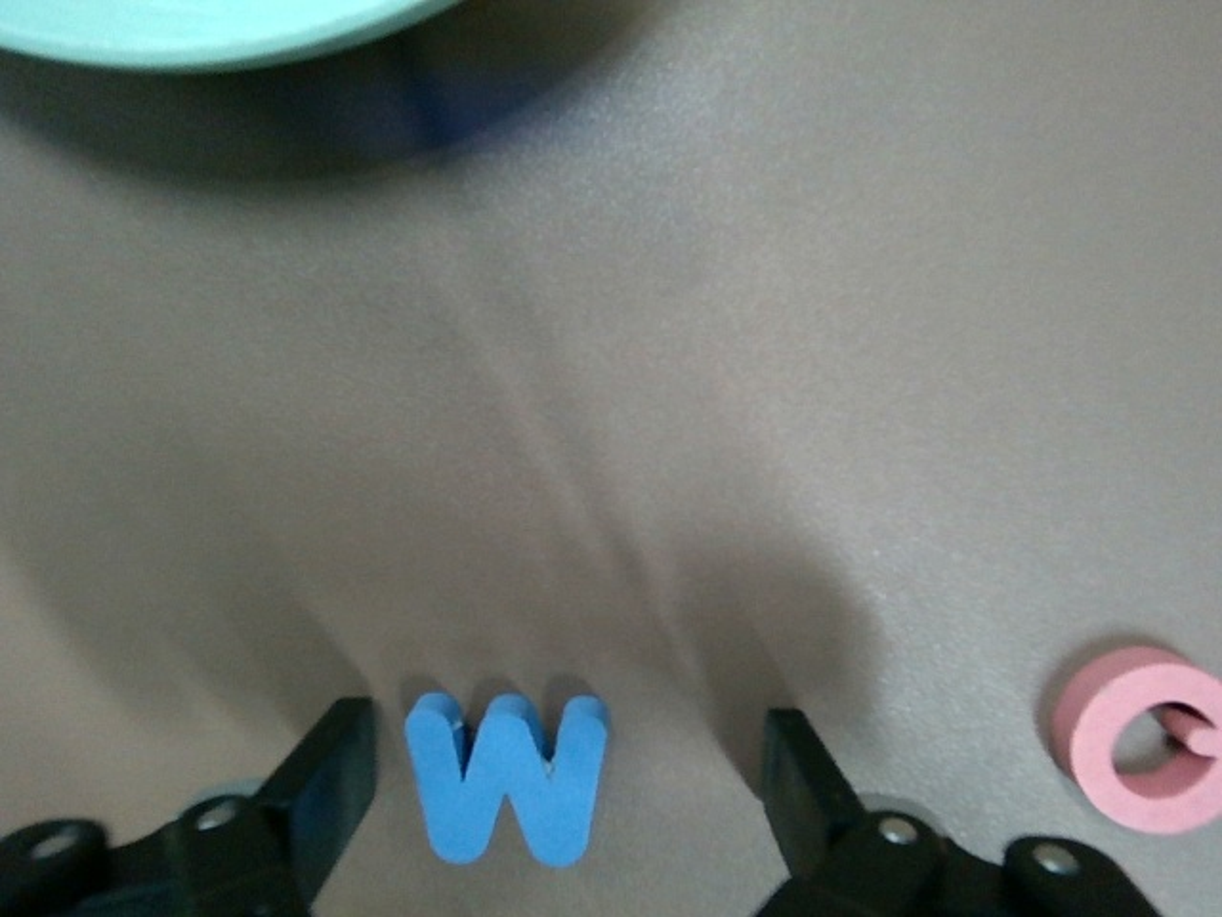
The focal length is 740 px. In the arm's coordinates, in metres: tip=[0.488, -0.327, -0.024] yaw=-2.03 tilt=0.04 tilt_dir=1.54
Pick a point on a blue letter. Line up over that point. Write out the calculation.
Blue letter: at (554, 791)
Where the gripper would land: (570, 746)
Offset right in the image ≈ -0.001 m
Offset up in the image ≈ 0.002 m
Image right, in the arm's axes = (cos(yaw), sin(yaw)) = (cos(-2.03), sin(-2.03)) = (-0.443, -0.896)
Image up, in the arm's axes = (-sin(yaw), cos(yaw)) = (0.896, -0.443)
Move = offset right × image right + offset up × image up = -0.001 × (-0.443, -0.896) + 0.002 × (0.896, -0.443) = (0.002, 0.000) m
Target = tip + move = (0.488, -0.327) + (0.002, 0.000) = (0.490, -0.327) m
Length of the move = √(0.002² + 0.000²) = 0.002 m
Already lined up (within 0.02 m)? 0.002 < 0.02, so yes
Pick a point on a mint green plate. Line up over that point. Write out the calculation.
Mint green plate: at (111, 33)
Where the gripper would land: (570, 746)
Offset right in the image ≈ -0.058 m
Offset up in the image ≈ 0.131 m
Image right, in the arm's axes = (cos(yaw), sin(yaw)) = (cos(-2.03), sin(-2.03)) = (-0.443, -0.896)
Image up, in the arm's axes = (-sin(yaw), cos(yaw)) = (0.896, -0.443)
Move = offset right × image right + offset up × image up = -0.058 × (-0.443, -0.896) + 0.131 × (0.896, -0.443) = (0.143, -0.006) m
Target = tip + move = (0.488, -0.327) + (0.143, -0.006) = (0.631, -0.333) m
Length of the move = √(0.143² + (-0.006)²) = 0.143 m
Already lined up (within 0.02 m)? 0.143 ≥ 0.02, so no
